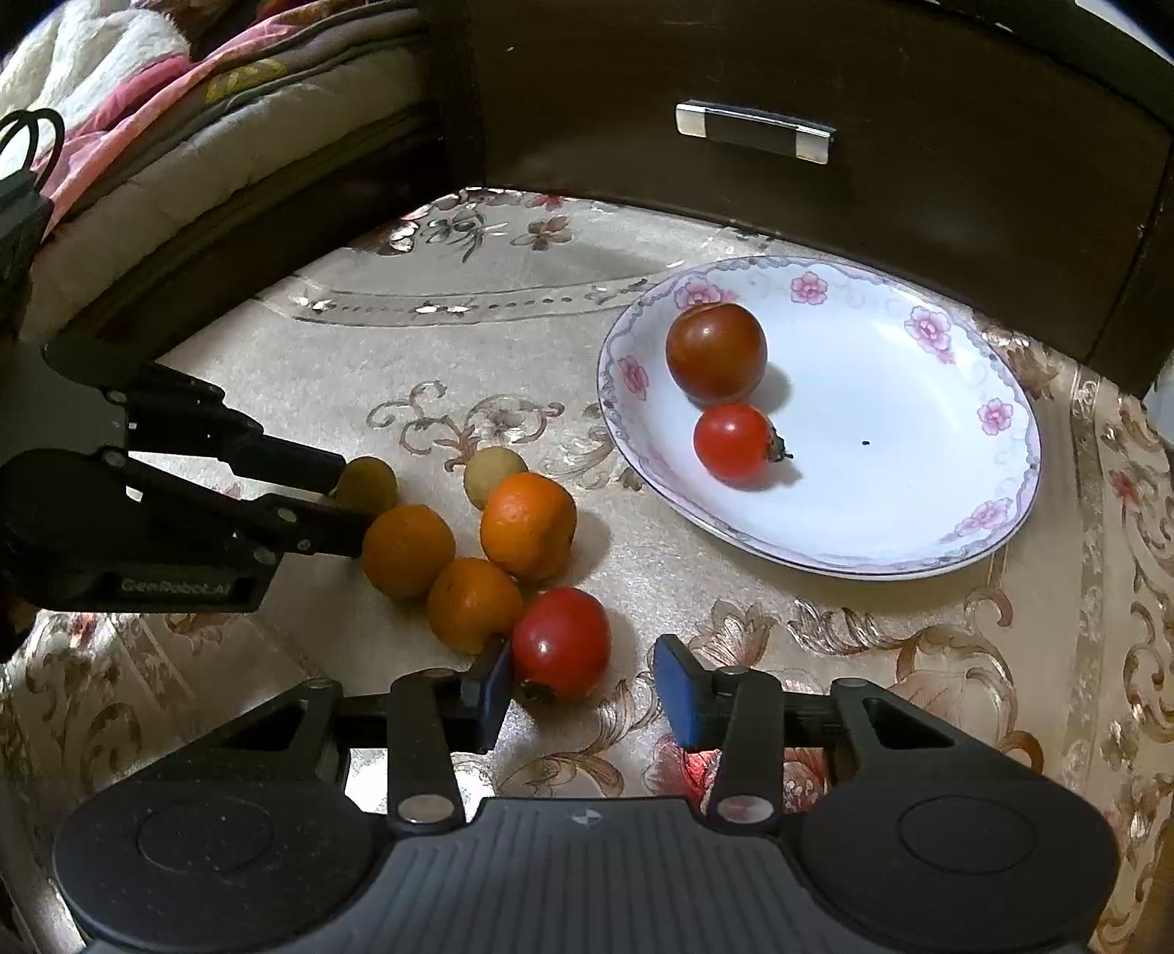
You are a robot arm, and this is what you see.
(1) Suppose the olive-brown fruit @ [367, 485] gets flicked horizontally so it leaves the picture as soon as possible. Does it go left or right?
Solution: left
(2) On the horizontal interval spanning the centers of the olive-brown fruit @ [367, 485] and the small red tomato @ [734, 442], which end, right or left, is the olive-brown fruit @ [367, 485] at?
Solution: left
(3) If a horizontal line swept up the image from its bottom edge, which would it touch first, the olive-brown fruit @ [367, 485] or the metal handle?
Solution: the olive-brown fruit
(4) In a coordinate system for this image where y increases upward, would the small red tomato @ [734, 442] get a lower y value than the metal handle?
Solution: yes
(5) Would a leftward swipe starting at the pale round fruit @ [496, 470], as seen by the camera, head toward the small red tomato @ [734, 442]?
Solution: no
